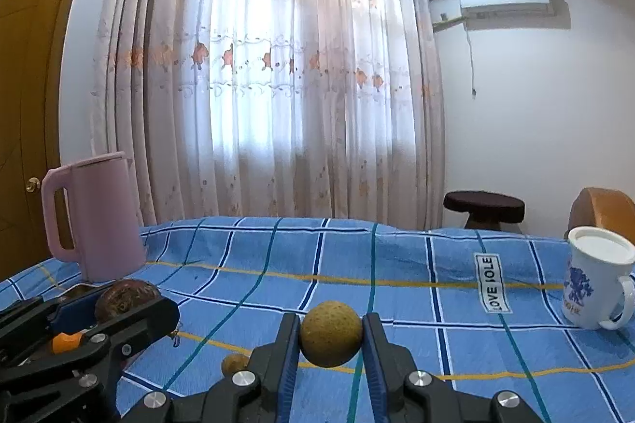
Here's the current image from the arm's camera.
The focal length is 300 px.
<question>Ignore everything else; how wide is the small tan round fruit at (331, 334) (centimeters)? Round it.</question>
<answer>around 3 centimeters</answer>
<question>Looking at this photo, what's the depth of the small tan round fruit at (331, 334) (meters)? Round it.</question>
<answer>around 0.11 meters</answer>
